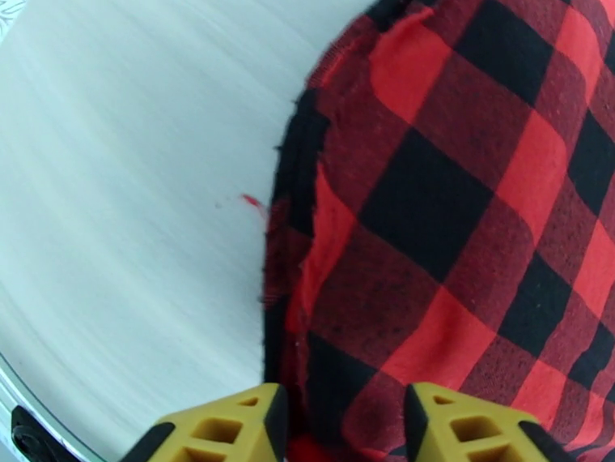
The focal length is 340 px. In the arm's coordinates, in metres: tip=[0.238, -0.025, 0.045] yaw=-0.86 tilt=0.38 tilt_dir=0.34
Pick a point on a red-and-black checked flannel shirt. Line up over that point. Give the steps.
Red-and-black checked flannel shirt: pixel (457, 233)
Where the gripper would land: (325, 349)
Gap right in the image ≈ 0.053 m
Gap up in the image ≈ 0.046 m
Image right, in the arm's axes = (cos(yaw), sin(yaw)) = (cos(-0.86), sin(-0.86)) = (0.652, -0.758)
Image up, in the arm's axes = (-sin(yaw), cos(yaw)) = (0.758, 0.652)
Move = gap right × image right + gap up × image up = 0.053 × (0.652, -0.758) + 0.046 × (0.758, 0.652) = (0.069, -0.010) m
Target = tip + move = (0.238, -0.025) + (0.069, -0.010) = (0.307, -0.035) m
Distance to move = √(0.069² + (-0.010)²) = 0.070 m
Lined up before moving (within 0.02 m)? 0.070 ≥ 0.02, so no
